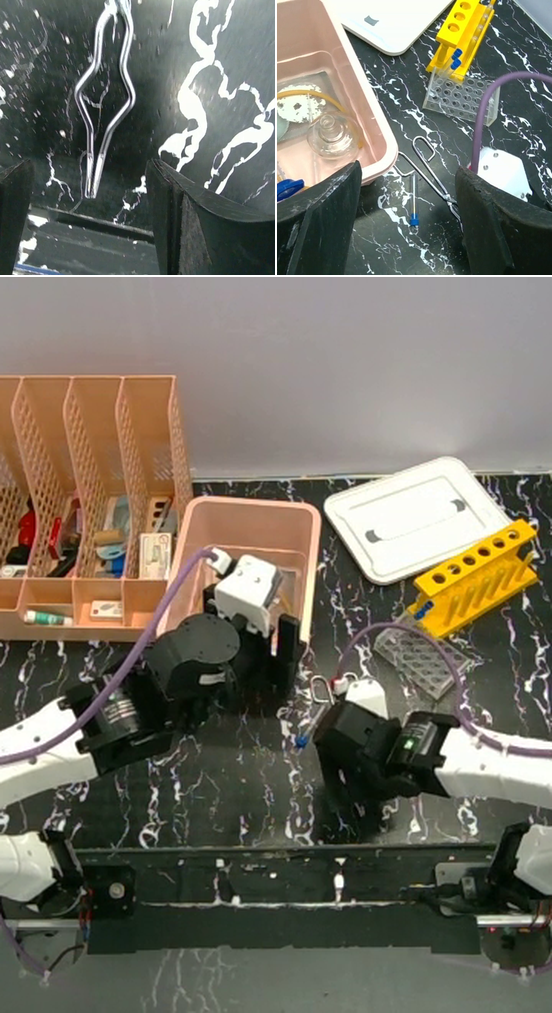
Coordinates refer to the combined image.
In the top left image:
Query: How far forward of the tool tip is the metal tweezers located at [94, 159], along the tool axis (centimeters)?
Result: Roughly 1.8 cm ahead of the tips.
